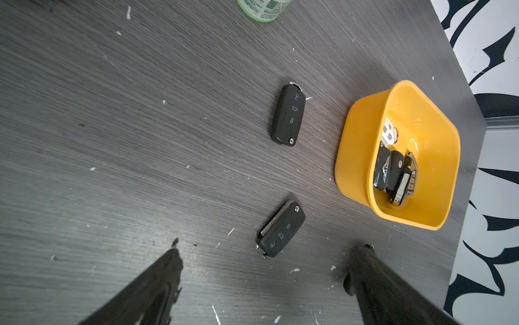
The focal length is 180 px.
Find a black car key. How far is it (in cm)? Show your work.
Pixel: (282, 227)
Endpoints: (260, 253), (300, 207)
Span in pixels = sqrt((300 - 260)**2 + (253 - 207)**2) = 61 px
True span ~ 6.8 cm
Depth = focal length * true span / span in pixels = 180 * 6.8 / 61 = 20.1 cm
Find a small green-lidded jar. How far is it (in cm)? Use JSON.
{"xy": [267, 12], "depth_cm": 18.3}
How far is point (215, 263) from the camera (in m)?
0.192
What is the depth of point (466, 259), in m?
0.546
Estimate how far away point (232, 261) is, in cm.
20.0
